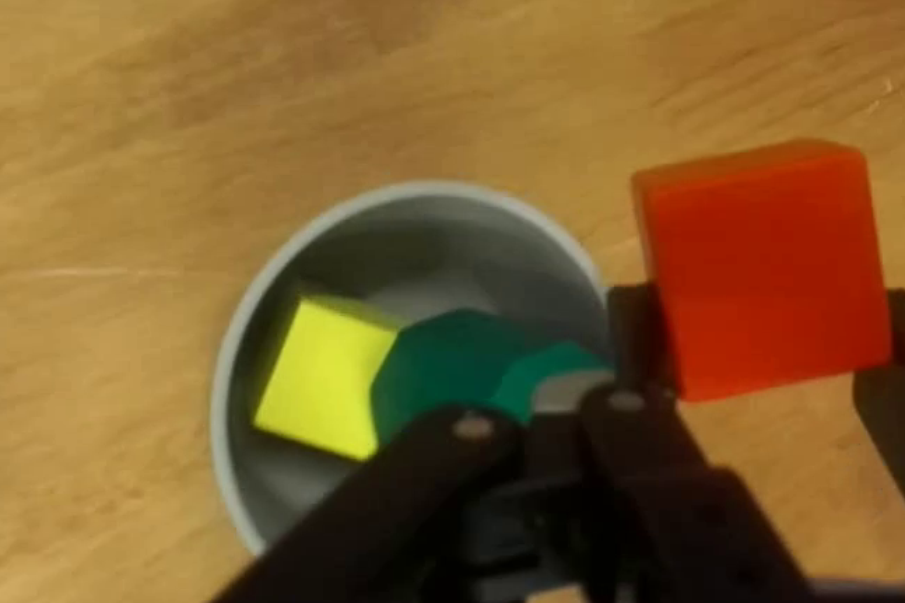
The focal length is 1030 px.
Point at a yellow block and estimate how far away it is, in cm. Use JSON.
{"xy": [323, 374], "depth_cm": 22.0}
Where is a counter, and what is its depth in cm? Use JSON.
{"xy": [24, 7], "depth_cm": 22.5}
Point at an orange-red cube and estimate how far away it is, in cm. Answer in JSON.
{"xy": [763, 269], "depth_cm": 14.9}
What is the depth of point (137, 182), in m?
0.234
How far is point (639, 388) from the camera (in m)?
0.129
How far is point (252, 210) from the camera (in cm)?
24.4
